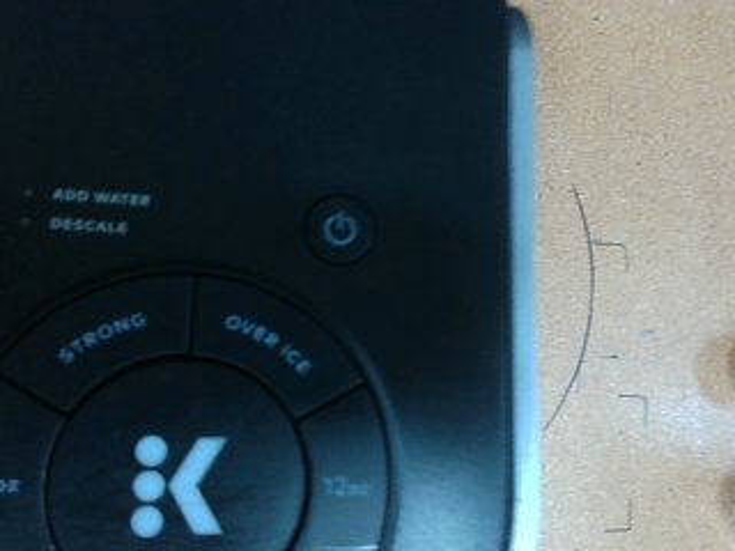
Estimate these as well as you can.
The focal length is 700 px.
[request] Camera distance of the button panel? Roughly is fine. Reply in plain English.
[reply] Close to 11 cm.
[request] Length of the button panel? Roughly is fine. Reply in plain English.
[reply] Somewhere around 3 cm.
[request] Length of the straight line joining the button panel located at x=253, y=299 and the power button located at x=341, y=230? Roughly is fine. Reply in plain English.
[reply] It comes to 2 cm.
